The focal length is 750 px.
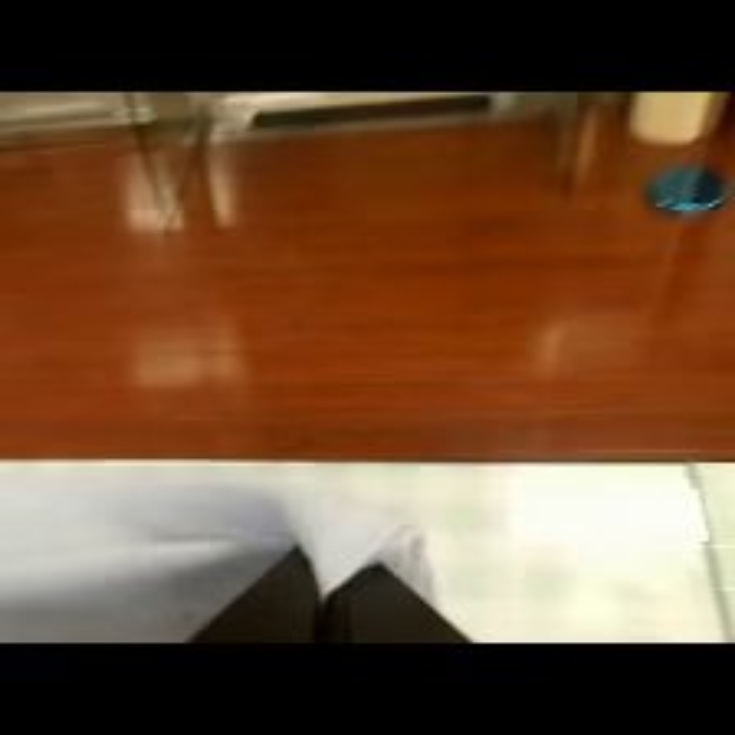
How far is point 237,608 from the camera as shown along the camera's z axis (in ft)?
0.473

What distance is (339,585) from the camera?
0.539ft

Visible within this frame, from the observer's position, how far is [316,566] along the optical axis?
0.171m

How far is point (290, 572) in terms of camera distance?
16.5 centimetres
